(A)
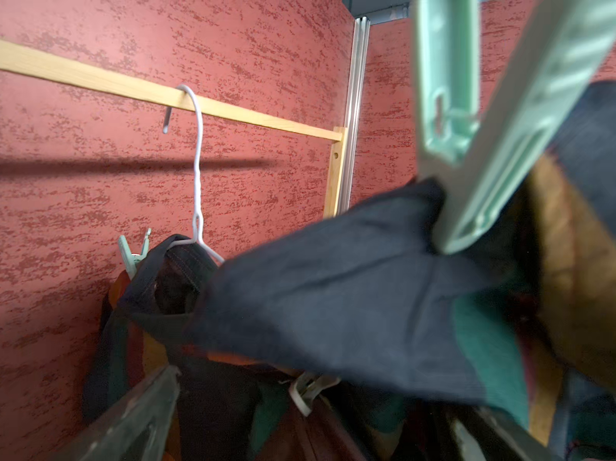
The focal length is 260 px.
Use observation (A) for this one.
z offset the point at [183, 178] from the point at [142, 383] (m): 0.322
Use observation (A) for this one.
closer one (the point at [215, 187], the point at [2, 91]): point at [2, 91]
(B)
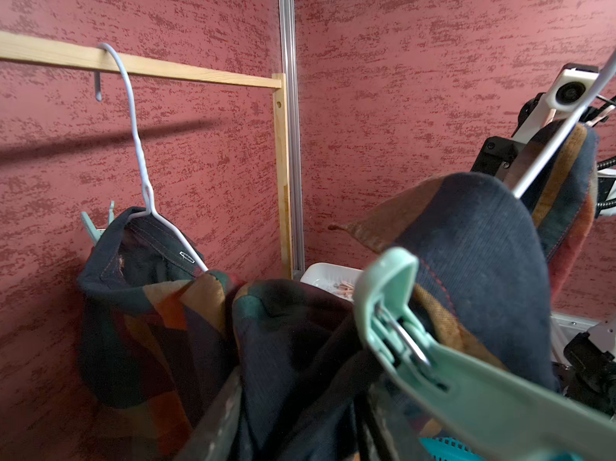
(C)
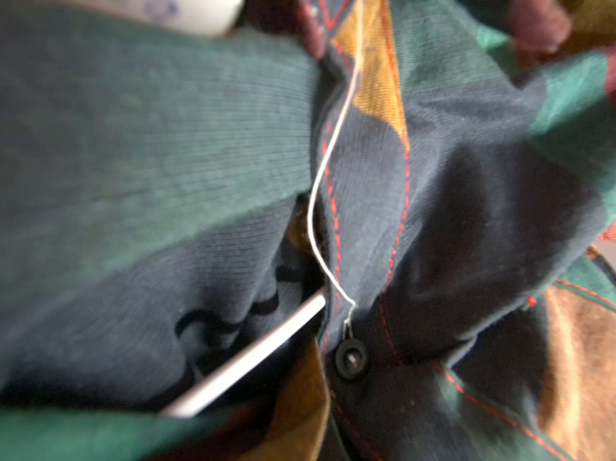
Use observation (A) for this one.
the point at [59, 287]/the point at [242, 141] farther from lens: point at [242, 141]
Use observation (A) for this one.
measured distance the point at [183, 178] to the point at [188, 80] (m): 0.134
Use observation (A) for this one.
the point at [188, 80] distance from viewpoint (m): 0.376
